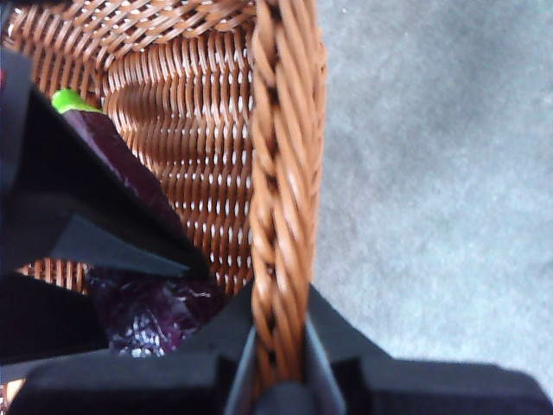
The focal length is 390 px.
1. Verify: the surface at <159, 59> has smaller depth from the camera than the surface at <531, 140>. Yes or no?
no
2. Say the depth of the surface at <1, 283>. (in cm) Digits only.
14.7
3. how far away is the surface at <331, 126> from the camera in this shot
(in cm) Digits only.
22.6
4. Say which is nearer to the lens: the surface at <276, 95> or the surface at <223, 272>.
surface at <276, 95>
